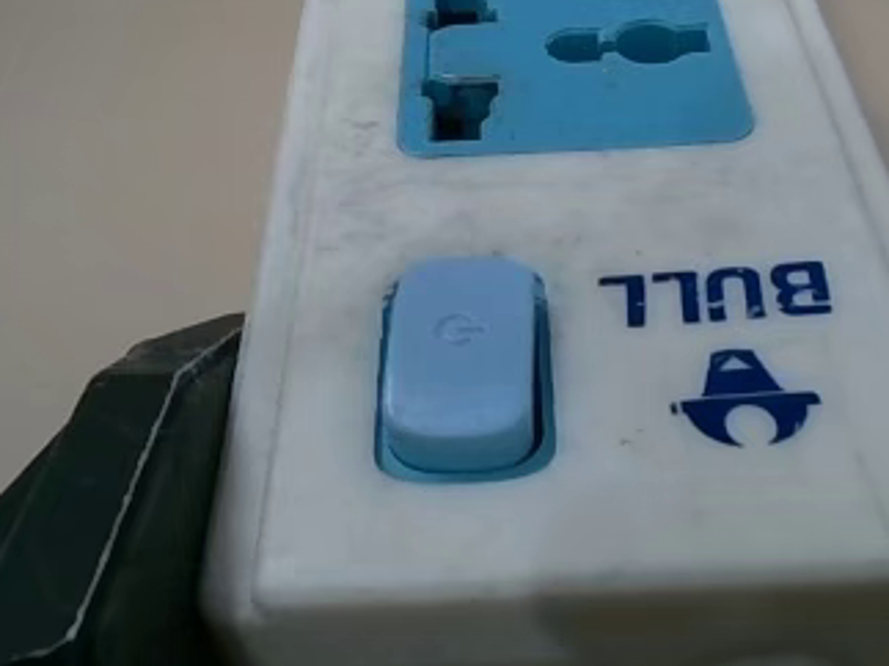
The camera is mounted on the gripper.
Grasp planning: width of the blue switch at pixel (469, 348)? [centimeters] No need to be exact.
1 cm.
